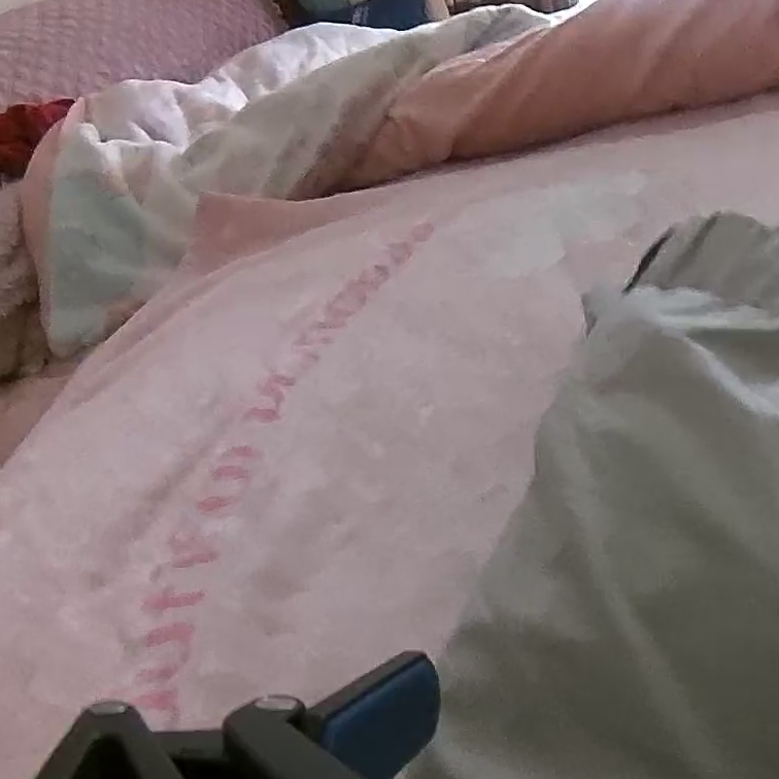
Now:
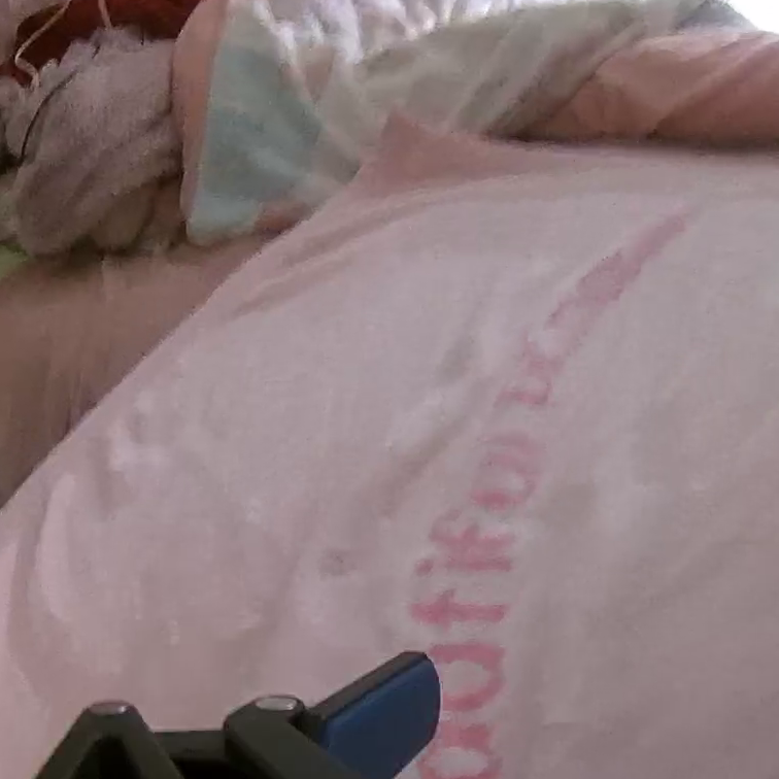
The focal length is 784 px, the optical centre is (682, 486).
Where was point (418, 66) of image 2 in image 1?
[225, 148]
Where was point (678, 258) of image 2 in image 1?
[425, 259]
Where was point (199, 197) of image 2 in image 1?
[53, 313]
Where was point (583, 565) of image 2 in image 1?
[268, 546]
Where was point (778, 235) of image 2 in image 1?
[527, 213]
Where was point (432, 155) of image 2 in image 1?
[241, 226]
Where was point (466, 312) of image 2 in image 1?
[236, 357]
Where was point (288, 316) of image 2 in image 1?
[107, 399]
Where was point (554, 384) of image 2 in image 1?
[287, 399]
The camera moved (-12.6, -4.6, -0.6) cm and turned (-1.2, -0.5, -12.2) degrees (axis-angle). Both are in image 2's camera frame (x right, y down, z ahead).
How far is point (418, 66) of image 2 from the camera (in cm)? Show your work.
Match in image 1: (225, 148)
Lens distortion: too large to triangulate
Estimated depth ≈ 67.1 cm
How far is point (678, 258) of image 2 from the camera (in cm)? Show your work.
Match in image 1: (425, 259)
Lens distortion: too large to triangulate
Estimated depth ≈ 48.7 cm
